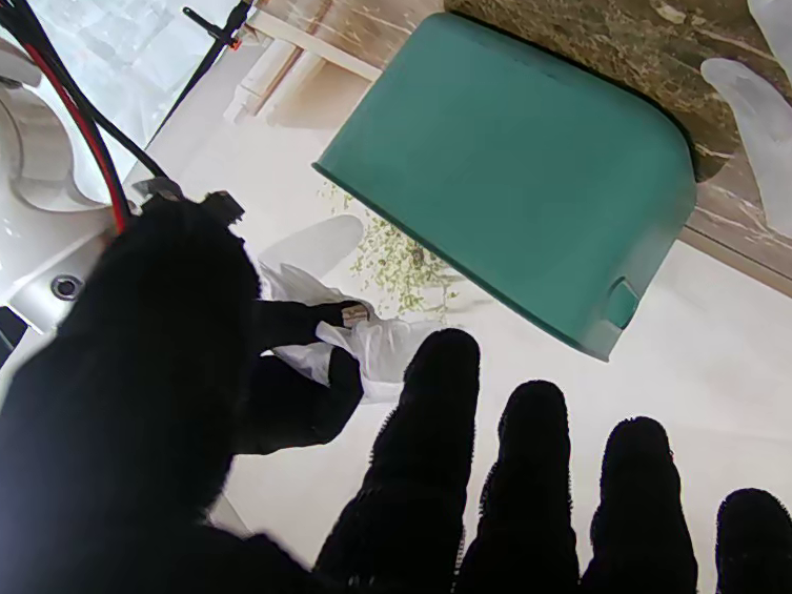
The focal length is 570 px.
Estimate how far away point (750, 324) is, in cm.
59.5
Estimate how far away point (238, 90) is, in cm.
102.9
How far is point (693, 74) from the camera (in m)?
0.286
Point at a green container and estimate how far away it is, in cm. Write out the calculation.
Location: (519, 163)
Edges: (457, 268), (589, 72)
Size in pixels = √((589 − 457)² + (268 − 72)²) = 236 px
Actual size ≈ 14.5 cm
Distance from the camera = focal length × actual size ÷ size in pixels = 570 × 14.5 ÷ 236 = 35.0 cm
